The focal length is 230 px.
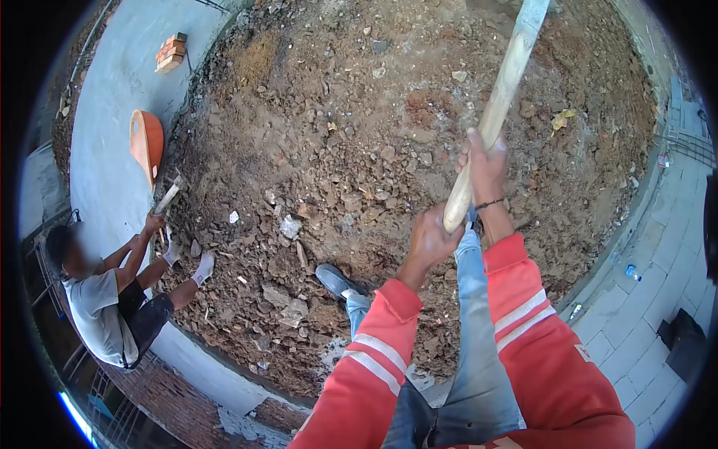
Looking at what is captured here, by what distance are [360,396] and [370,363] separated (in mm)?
52

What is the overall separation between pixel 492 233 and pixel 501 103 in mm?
206

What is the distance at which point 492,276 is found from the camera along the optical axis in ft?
1.02

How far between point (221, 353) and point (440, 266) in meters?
2.16

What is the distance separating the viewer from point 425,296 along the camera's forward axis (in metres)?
1.09

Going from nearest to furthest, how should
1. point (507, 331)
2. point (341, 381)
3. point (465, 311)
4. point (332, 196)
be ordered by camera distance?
point (341, 381) → point (507, 331) → point (465, 311) → point (332, 196)

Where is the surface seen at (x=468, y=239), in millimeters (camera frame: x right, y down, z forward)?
(339, 44, 761)

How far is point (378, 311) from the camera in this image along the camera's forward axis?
0.35 meters

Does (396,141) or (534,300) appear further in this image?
(396,141)

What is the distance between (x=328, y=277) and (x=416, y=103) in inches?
32.82

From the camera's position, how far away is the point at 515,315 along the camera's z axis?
0.877 feet

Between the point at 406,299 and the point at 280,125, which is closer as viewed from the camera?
the point at 406,299

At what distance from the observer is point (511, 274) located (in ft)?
0.92

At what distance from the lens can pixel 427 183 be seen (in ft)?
2.89

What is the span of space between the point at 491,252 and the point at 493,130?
0.621 ft

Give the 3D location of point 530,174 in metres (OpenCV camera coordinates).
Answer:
(0.711, -0.237, 0.829)

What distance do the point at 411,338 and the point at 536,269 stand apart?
0.736 feet

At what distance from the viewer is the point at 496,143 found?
30.8 centimetres

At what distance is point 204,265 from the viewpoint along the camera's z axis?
1.04 metres

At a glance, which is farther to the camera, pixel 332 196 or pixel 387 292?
pixel 332 196

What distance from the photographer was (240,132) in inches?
32.89

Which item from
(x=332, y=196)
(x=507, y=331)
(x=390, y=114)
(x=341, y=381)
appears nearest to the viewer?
(x=341, y=381)

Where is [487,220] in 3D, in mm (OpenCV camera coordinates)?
(174, -10, 314)
